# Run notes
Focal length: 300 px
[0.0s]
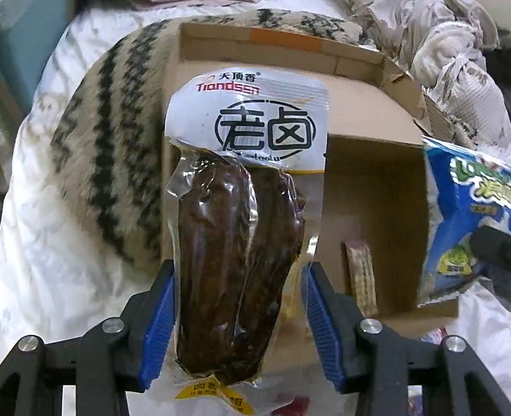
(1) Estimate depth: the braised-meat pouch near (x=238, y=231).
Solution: 10.6 centimetres
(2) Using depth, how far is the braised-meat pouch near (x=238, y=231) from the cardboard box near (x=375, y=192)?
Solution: 29.3 centimetres
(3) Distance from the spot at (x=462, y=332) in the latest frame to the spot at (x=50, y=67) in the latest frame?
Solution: 81.4 centimetres
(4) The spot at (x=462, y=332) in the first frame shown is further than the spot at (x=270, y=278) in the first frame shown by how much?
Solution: 19.8 centimetres
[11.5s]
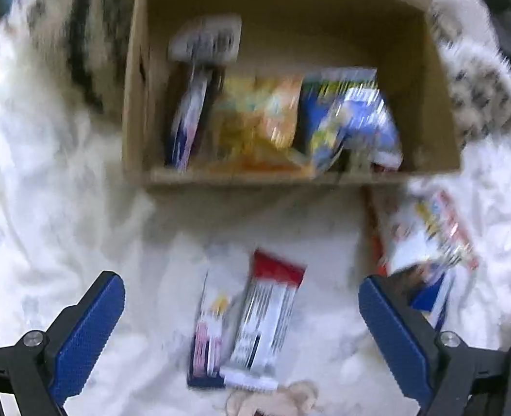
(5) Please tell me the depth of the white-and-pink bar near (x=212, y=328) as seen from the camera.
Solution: 20.2 centimetres
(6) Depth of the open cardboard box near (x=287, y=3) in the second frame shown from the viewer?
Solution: 24.0 centimetres
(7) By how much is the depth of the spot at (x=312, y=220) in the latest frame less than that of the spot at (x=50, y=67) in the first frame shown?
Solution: 16.8 centimetres
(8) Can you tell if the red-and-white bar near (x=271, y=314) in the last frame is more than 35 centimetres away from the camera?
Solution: no
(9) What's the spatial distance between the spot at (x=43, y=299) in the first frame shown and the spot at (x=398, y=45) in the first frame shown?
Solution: 88.5 centimetres
